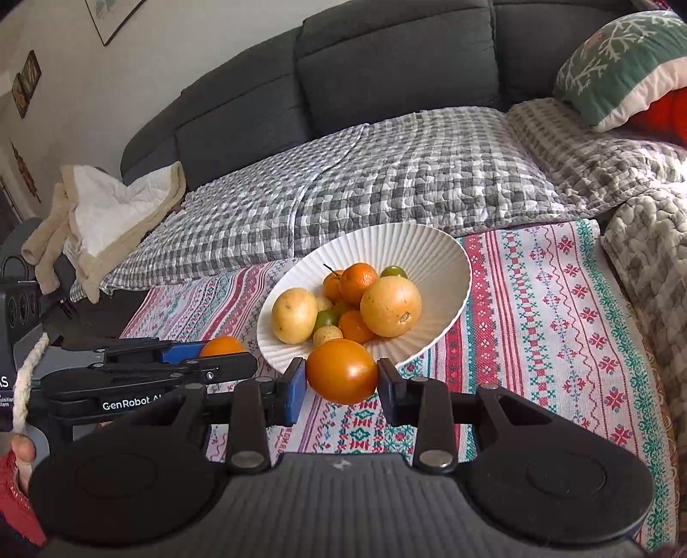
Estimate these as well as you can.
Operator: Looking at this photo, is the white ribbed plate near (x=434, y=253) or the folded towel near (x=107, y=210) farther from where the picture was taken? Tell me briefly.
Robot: It's the folded towel.
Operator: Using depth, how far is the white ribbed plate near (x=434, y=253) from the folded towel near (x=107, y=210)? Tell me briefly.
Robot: I'd say 137.0 cm.
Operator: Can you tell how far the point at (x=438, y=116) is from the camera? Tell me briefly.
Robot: Its depth is about 62.2 cm.
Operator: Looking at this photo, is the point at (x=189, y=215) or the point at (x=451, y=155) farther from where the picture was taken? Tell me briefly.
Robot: The point at (x=189, y=215) lies farther out.
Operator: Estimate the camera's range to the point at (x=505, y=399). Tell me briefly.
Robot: Close to 7.9 cm.
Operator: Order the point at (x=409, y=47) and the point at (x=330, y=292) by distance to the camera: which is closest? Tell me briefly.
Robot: The point at (x=330, y=292) is nearer the lens.
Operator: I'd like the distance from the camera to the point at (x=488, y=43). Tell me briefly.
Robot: About 53.4 cm from the camera.
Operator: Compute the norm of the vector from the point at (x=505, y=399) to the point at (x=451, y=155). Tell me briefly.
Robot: The distance is about 42.0 cm.
